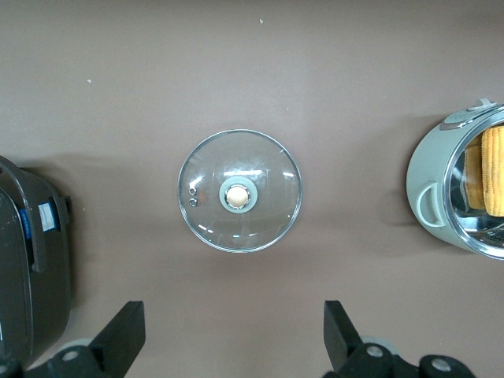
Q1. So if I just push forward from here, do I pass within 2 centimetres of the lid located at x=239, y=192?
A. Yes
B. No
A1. B

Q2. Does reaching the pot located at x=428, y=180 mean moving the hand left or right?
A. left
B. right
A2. B

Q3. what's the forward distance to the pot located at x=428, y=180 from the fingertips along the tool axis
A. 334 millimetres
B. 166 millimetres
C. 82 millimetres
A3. A

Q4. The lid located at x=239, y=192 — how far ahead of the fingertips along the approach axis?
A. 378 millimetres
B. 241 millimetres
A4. A

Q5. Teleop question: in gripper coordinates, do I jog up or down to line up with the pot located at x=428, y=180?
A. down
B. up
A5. B

